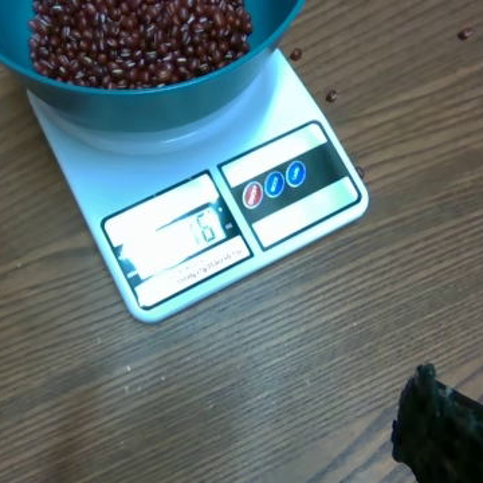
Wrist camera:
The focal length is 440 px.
Q: In the camera on the hand, the blue bowl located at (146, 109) is how much up or down from the gripper center line, in millimetres?
A: 42mm up in the wrist view.
Q: remaining TCP advance to the blue bowl, in millimetres?
A: Around 120mm forward.
Q: Whether the blue bowl is to the gripper's right. Answer yes or no.
A: no
Q: Along the tool's pointing axis, how far past the tip is the scale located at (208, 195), in millimetres?
A: It's 161mm.
Q: Tell me the sideways offset of the scale relative to the end effector. Report lengths in millimetres.
A: Best guess: 5mm to the right.
